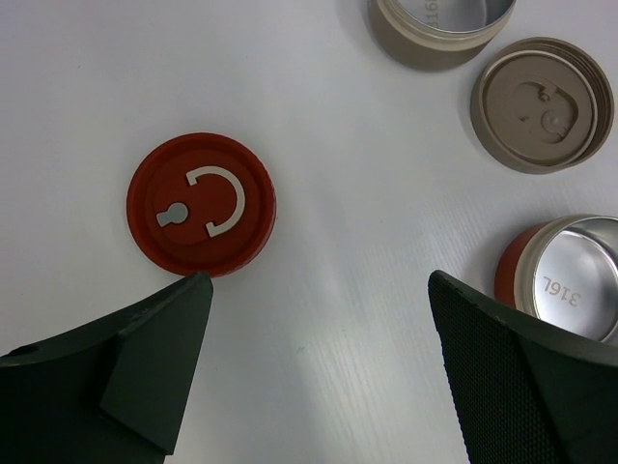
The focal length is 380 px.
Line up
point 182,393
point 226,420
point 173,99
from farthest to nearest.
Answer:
point 173,99 > point 226,420 > point 182,393

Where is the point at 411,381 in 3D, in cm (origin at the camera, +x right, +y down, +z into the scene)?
(7.8, 11.8, 29.8)

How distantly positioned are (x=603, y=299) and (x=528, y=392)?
0.975 ft

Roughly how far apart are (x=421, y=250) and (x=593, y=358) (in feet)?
0.808

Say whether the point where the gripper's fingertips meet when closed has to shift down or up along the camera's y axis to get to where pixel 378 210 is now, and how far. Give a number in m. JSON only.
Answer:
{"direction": "up", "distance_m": 0.038}

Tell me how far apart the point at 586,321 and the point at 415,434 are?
0.166 m

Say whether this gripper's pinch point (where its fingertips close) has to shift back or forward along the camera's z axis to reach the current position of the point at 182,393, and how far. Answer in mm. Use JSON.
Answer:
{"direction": "back", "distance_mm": 29}

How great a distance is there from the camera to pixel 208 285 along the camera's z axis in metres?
0.147

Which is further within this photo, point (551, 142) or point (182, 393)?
point (551, 142)

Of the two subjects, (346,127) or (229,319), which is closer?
(229,319)

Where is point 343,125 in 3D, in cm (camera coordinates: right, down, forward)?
(2.5, -9.1, 32.1)

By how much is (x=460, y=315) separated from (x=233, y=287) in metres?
0.215

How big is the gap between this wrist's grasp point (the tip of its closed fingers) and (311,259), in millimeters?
157

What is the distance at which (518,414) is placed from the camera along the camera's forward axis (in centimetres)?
8.2

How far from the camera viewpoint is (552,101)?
0.327 m

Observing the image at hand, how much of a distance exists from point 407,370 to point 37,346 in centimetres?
27.2

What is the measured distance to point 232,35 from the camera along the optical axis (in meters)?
0.326

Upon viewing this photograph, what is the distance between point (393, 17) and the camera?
0.292 m

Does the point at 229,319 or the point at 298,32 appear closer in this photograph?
the point at 229,319

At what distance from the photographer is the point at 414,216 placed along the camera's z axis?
314 millimetres

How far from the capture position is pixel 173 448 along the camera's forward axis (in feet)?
0.375

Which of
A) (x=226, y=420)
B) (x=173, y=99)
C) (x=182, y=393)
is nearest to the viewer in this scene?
(x=182, y=393)

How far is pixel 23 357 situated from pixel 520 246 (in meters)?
0.302

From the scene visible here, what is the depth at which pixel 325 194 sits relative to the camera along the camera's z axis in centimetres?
31.3

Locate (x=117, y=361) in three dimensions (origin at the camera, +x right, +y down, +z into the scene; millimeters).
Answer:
(-44, 28, 83)

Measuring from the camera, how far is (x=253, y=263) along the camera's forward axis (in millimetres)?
304

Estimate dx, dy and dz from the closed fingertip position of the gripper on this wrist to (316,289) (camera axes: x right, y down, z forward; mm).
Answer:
(1, 26, 154)
